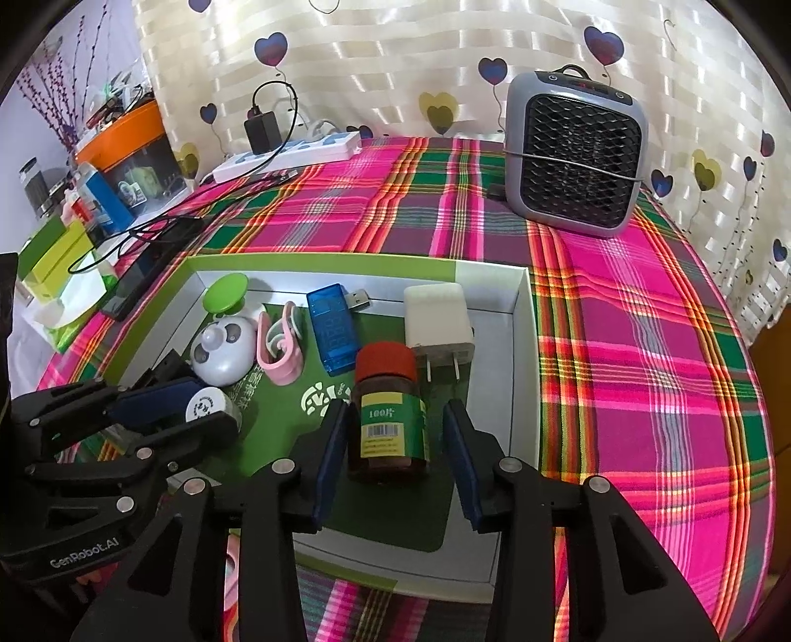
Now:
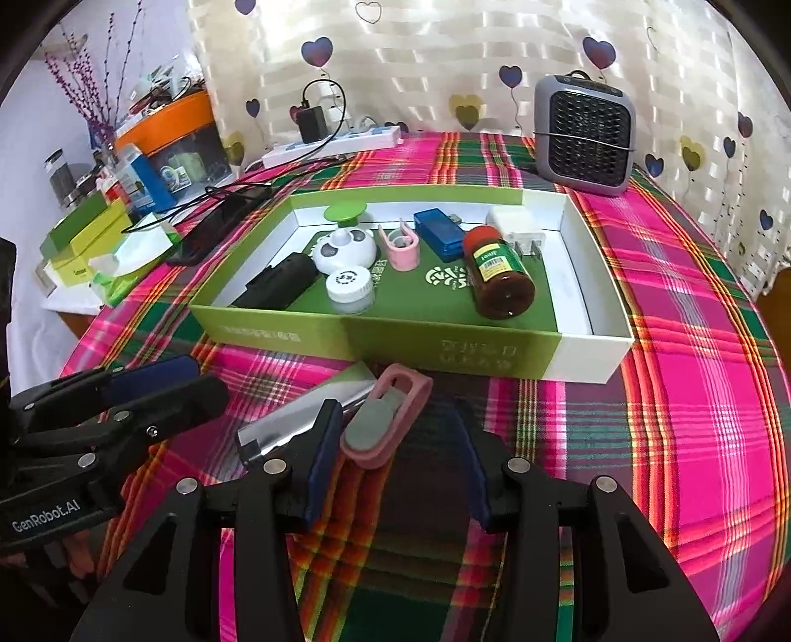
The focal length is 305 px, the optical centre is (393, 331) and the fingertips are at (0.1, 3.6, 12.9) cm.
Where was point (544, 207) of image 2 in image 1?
[490, 286]
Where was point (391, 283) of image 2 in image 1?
[263, 404]
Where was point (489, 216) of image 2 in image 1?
[404, 301]
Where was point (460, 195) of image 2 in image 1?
[370, 266]
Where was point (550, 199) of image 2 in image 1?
[499, 277]
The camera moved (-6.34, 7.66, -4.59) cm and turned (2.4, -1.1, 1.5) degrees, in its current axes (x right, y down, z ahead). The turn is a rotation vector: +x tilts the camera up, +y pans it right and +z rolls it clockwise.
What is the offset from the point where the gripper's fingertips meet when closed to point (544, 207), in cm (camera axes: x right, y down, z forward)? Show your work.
In image 1: (490, 286)
Lens distortion: too large to triangulate
Estimated depth ≈ 20.1 cm
Right of the camera ≈ 11.7 cm
Down from the camera ≈ -9.6 cm
From the fingertips = (right, down, depth) - fingertips = (11.7, -9.6, 20.1) - (0.1, 3.6, 12.9) = (11.6, -13.2, 7.2) cm
Between the fingers? no
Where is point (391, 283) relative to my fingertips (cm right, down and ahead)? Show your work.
In image 1: (263, 404)
Lens distortion: small
Corrected for the turn = (263, 404) rotated by (-2.4, 1.1, -1.5) degrees = (271, 420)
Parallax in y = 420 - 283 = 137 px
Pixels from centre = 420 - 331 = 89 px
Depth = (focal length * move down - pixels from centre * move ahead) / parallax = (305 * 7.66 - 89 * (-4.59)) / 137 = (2336.3 - (-408.51)) / 137 = 2744.81 / 137 = 20.0 cm
Right of the camera = (x - centre x) * depth / focal length = (391 - 393) * 20.0 / 305 = -0.1 cm
Down from the camera = (y - centre y) * depth / focal length = (283 - 331) * 20.0 / 305 = -3.1 cm
From the fingertips = (right, down, depth) - fingertips = (-0.1, -3.1, 20.0) - (0.1, 3.6, 12.9) = (-0.2, -6.7, 7.1) cm
Between the fingers? no
